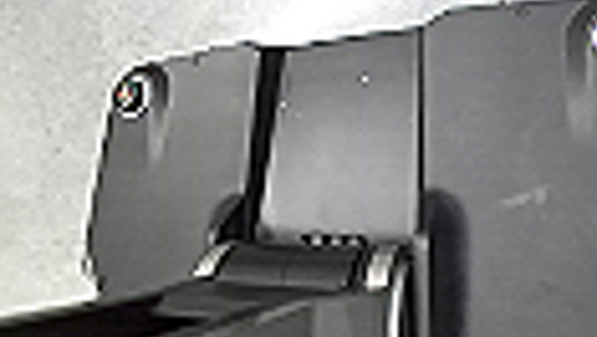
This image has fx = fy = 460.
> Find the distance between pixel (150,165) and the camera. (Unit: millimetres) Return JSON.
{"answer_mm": 577}
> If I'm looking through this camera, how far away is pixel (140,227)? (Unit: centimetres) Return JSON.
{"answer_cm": 56.2}
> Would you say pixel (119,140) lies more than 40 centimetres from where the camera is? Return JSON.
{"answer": true}
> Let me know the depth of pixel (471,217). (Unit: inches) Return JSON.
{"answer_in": 15.4}
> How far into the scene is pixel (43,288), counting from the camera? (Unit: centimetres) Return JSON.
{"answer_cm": 107.0}
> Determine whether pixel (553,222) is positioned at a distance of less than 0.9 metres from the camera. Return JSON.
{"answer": true}
